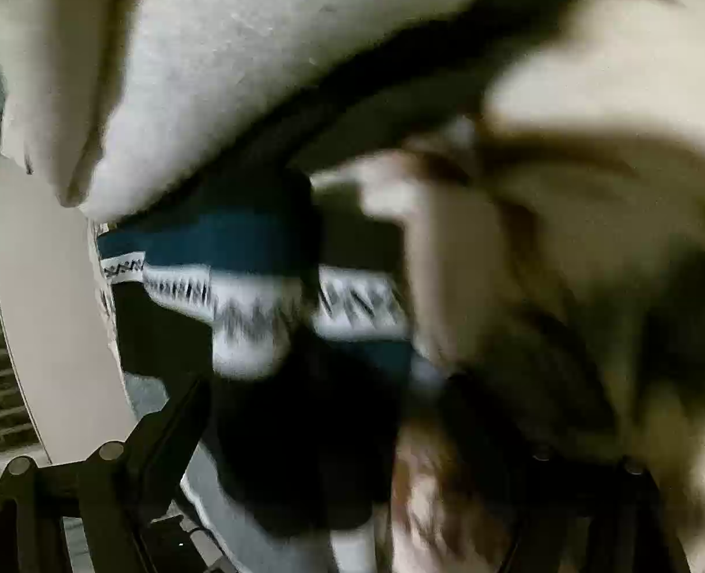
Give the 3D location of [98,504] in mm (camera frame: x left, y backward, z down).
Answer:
(49, -47, 44)

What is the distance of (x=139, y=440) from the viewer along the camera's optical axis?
0.227ft

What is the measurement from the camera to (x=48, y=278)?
96.2 centimetres

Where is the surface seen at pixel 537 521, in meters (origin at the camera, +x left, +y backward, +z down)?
(-0.040, -0.055, 0.049)

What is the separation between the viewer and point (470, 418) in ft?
0.25

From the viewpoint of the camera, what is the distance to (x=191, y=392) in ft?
0.31

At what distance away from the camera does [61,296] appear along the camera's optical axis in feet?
3.27

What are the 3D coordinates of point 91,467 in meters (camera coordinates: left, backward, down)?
(0.057, -0.055, 0.041)

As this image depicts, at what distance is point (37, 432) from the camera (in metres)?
0.93

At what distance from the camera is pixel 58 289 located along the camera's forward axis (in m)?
0.99

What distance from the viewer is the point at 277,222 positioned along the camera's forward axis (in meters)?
0.10

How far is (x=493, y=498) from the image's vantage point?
0.212ft
